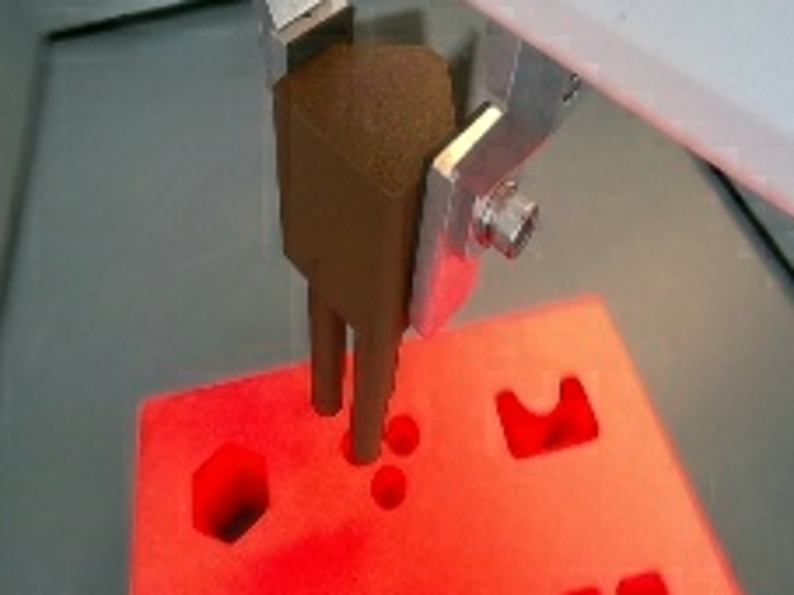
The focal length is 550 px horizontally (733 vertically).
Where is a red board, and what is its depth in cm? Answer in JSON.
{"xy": [529, 526], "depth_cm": 22.1}
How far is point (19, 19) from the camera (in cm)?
48.2
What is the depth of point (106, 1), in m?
0.502
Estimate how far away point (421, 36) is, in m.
0.436
